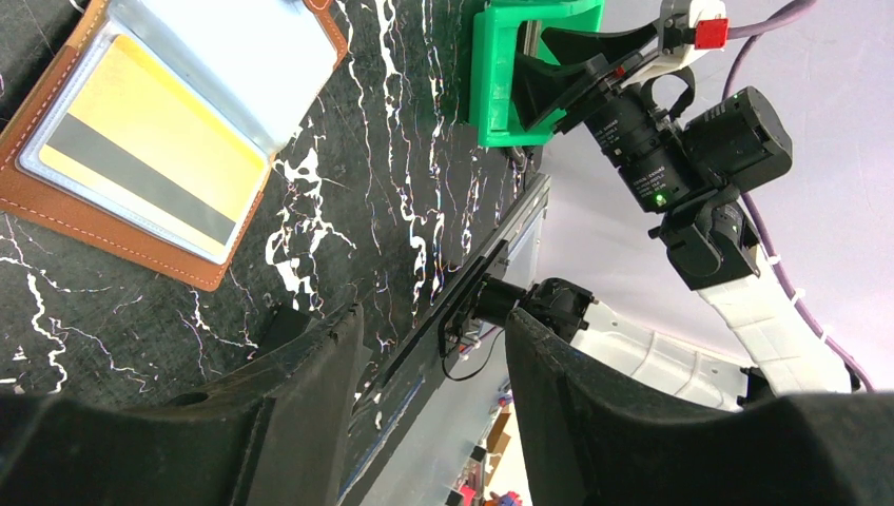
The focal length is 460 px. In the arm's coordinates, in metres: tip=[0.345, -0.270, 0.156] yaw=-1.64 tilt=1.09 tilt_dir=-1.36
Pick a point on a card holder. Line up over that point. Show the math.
Card holder: at (46, 206)
Going straight down, the gripper lands at: (180, 217)
Offset right in the picture ≈ -0.040 m
Offset up in the picture ≈ 0.024 m
Picture right, in the arm's axes = (cos(yaw), sin(yaw)) = (cos(-1.64), sin(-1.64)) = (-0.069, -0.998)
Picture up, in the arm's axes = (-sin(yaw), cos(yaw)) = (0.998, -0.069)
Move = offset right · picture right + offset up · picture up = -0.040 · (-0.069, -0.998) + 0.024 · (0.998, -0.069) = (0.027, 0.038) m
Goal = tip + move = (0.345, -0.270) + (0.027, 0.038) = (0.372, -0.232) m
Distance to move = √(0.027² + 0.038²) = 0.047 m
Lined up before the move (within 0.02 m)? 0.047 ≥ 0.02, so no
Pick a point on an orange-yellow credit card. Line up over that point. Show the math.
Orange-yellow credit card: at (148, 158)
Going straight down, the gripper lands at: (180, 217)
Offset right in the picture ≈ -0.003 m
Offset up in the picture ≈ 0.029 m
Picture right, in the arm's axes = (cos(yaw), sin(yaw)) = (cos(-1.64), sin(-1.64)) = (-0.069, -0.998)
Picture up, in the arm's axes = (-sin(yaw), cos(yaw)) = (0.998, -0.069)
Move = offset right · picture right + offset up · picture up = -0.003 · (-0.069, -0.998) + 0.029 · (0.998, -0.069) = (0.029, 0.001) m
Goal = tip + move = (0.345, -0.270) + (0.029, 0.001) = (0.374, -0.269) m
Distance to move = √(0.029² + 0.001²) = 0.029 m
Lined up before the move (within 0.02 m)? 0.029 ≥ 0.02, so no
